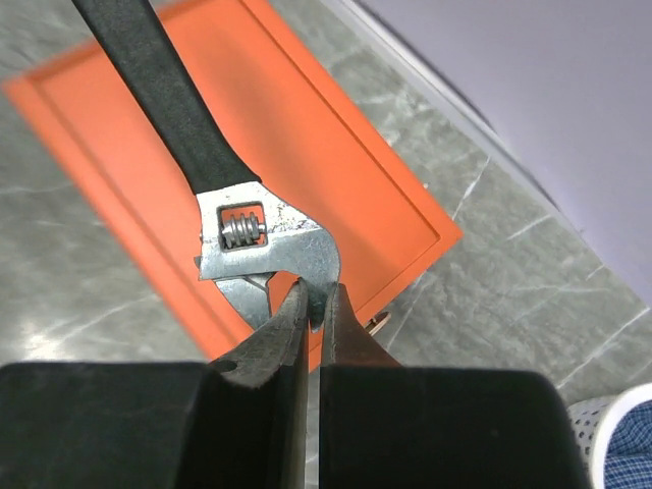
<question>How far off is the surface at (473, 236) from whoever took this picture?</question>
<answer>about 419 mm</answer>
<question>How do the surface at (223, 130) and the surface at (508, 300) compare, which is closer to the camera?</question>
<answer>the surface at (223, 130)</answer>
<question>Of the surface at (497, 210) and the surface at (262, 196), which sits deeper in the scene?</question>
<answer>the surface at (497, 210)</answer>
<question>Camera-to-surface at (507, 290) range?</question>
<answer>about 412 mm</answer>
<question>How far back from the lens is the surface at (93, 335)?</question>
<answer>about 332 mm</answer>
